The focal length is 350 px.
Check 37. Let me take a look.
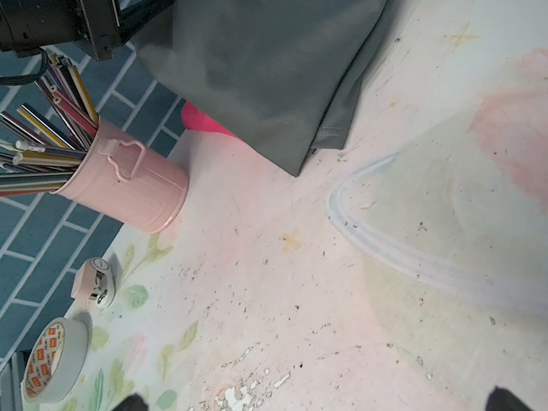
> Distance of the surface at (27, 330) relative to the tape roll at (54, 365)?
0.182m.
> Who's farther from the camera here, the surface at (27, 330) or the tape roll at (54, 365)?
The surface at (27, 330).
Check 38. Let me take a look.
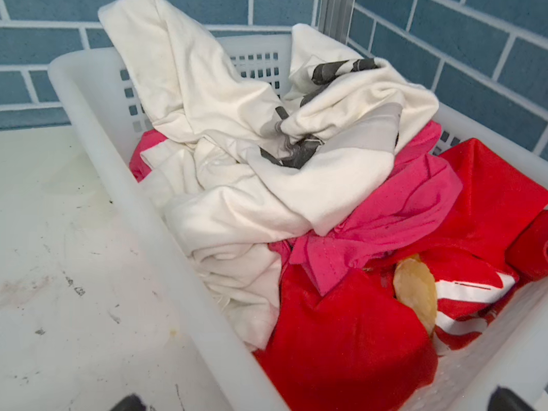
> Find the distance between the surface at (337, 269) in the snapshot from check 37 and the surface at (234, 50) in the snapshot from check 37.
0.215m.
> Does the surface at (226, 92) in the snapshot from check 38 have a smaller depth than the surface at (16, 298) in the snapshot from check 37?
Yes.
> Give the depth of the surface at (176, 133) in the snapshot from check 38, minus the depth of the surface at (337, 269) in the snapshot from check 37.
0.049m.
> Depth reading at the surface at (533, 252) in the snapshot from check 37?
0.189m.
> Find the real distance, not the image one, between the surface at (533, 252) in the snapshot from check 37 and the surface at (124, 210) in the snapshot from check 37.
0.395m.
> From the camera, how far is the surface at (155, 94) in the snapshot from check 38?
0.319m.
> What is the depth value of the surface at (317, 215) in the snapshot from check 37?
0.304m.
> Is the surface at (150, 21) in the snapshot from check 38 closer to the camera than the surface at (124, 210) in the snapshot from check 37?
Yes.
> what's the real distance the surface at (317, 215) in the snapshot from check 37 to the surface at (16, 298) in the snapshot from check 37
0.490m.
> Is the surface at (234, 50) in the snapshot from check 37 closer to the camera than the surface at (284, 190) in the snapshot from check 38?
No.
